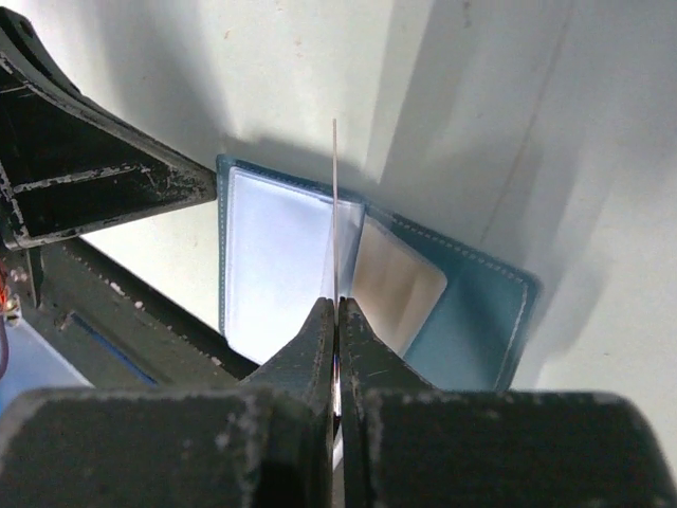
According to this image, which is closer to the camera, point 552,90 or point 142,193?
point 552,90

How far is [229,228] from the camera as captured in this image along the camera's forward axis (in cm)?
21.9

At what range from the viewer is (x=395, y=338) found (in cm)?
18.6

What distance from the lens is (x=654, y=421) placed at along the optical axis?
14.3cm

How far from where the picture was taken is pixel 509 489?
0.098 ft

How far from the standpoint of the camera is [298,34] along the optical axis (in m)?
0.178

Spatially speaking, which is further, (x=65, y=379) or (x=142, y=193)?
(x=65, y=379)

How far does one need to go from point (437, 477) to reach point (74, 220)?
20.7 cm

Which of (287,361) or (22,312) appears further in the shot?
(22,312)

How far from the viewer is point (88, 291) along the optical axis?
34.3 centimetres

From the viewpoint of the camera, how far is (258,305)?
0.220 m

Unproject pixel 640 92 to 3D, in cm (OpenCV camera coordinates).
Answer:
(8.2, -4.4, 12.2)

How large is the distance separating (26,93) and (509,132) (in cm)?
18.4

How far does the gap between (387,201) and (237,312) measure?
10.2cm

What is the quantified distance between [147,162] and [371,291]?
0.368 feet

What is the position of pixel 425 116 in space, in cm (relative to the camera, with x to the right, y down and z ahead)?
(3.0, -4.8, 15.8)

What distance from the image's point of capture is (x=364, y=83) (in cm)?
16.8

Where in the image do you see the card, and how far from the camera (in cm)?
[334,201], 18.1 cm
